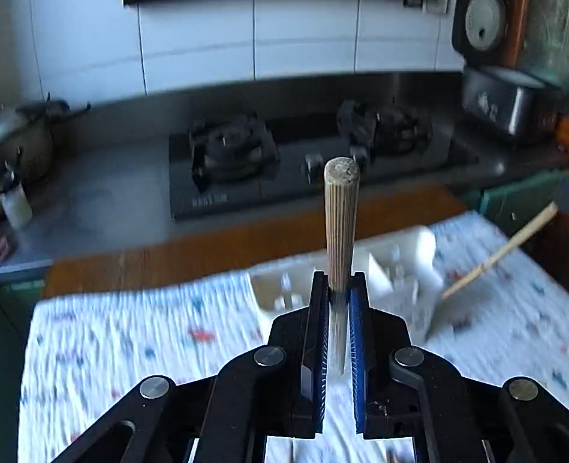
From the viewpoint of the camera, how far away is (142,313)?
1.594 feet

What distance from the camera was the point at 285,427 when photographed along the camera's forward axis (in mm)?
73

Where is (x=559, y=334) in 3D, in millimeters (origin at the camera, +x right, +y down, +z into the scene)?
(368, 156, 393)

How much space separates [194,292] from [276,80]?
74.1cm

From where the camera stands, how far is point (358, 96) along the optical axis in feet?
3.69

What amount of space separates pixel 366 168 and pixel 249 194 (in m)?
0.28

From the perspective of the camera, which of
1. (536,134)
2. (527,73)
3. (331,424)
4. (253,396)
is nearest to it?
(253,396)

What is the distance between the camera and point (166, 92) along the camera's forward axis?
96.6 cm

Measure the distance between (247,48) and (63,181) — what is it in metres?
0.63

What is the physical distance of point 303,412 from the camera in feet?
0.24

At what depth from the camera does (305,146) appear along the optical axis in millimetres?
916

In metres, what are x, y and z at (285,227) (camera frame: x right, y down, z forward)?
(0.002, -0.007, 0.640)

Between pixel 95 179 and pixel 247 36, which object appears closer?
pixel 95 179

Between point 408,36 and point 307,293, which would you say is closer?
point 307,293

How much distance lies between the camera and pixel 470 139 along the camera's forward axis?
94.2cm

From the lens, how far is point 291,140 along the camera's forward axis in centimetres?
94.7

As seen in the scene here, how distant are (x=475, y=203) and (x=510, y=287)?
15.67 inches
